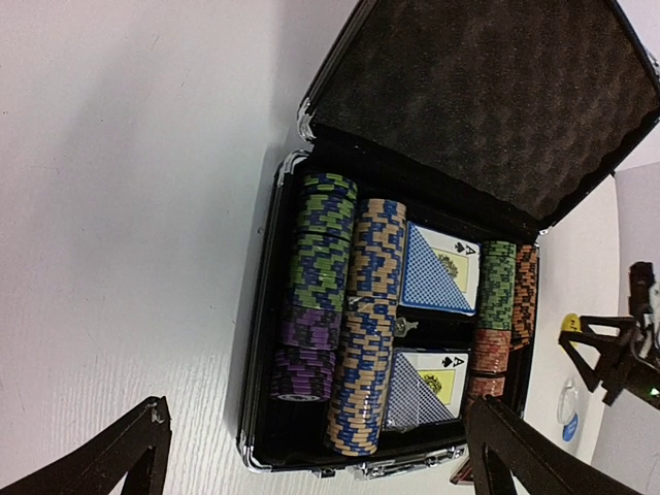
[INFO] distance, fingertips to the case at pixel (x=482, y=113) (centimeters): 23.5
